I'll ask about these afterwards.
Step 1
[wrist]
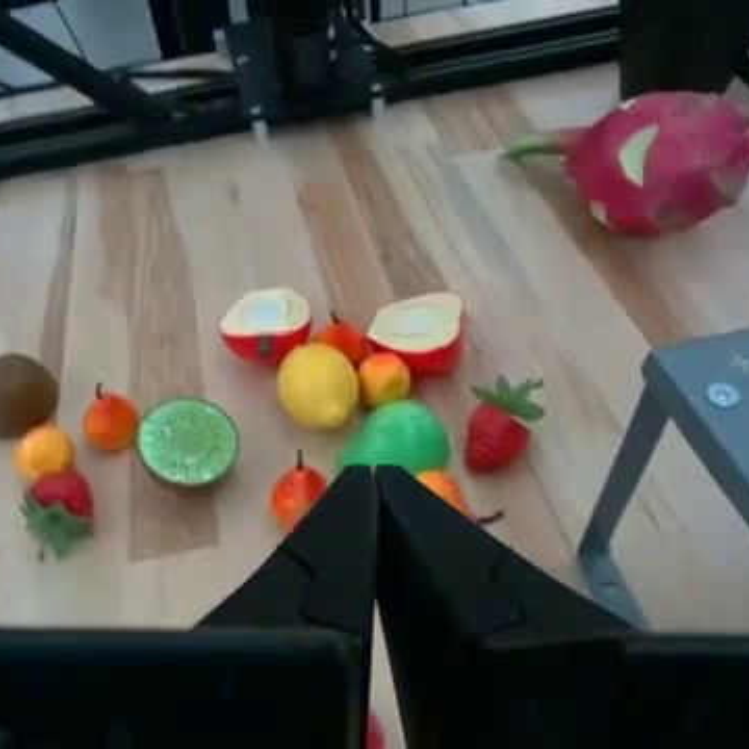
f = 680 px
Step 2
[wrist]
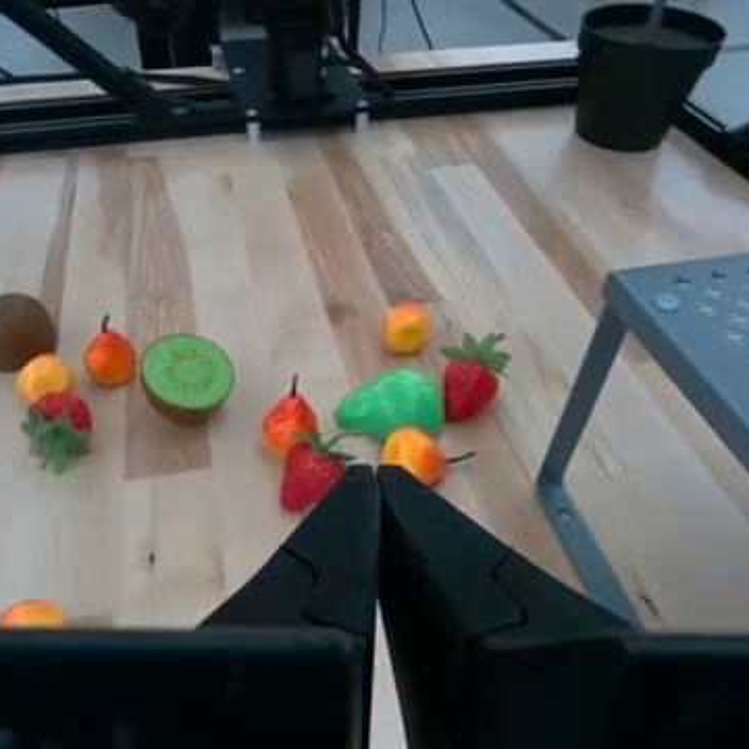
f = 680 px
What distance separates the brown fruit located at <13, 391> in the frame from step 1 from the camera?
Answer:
Estimated at 0.387 m.
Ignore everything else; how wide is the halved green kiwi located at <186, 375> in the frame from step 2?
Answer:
Just about 0.051 m.
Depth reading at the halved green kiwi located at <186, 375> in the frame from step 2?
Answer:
The depth is 0.371 m.
